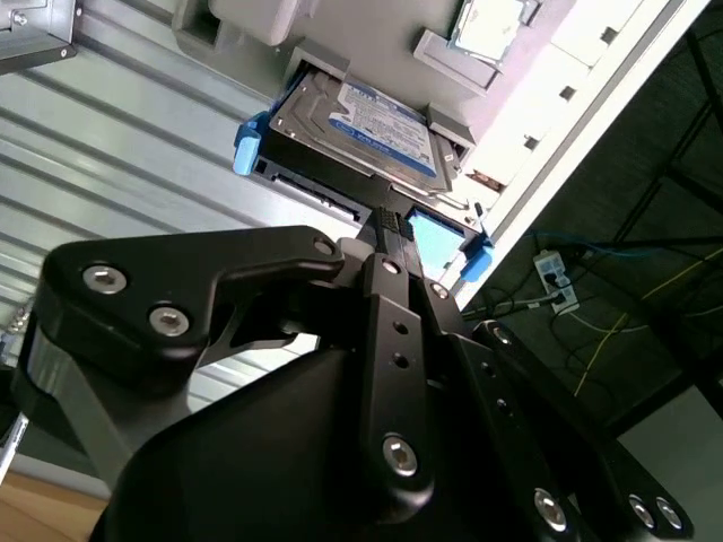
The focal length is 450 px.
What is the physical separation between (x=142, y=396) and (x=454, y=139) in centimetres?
25.3

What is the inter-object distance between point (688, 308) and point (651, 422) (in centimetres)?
51.3

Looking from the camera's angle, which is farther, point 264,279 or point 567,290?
point 567,290

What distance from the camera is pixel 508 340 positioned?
0.118 metres

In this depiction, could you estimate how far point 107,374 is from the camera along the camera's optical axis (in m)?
0.070

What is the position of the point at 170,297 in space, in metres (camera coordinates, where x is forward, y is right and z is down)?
(0.075, -0.032, 0.005)

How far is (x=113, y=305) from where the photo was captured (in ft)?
0.224

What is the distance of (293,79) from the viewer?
0.268m

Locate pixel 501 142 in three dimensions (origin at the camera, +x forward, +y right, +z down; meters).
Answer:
(0.327, 0.104, -0.093)

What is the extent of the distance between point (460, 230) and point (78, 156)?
0.317 meters

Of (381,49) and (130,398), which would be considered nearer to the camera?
(130,398)

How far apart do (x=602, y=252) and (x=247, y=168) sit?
50.99 inches

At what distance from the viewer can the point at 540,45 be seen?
284 millimetres

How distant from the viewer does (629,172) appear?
113.7cm

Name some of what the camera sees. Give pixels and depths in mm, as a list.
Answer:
- disk (362, 125): 222 mm

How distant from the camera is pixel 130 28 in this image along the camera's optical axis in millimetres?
298

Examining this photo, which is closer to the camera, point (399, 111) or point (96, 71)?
point (399, 111)

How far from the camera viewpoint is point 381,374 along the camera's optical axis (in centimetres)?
7.9
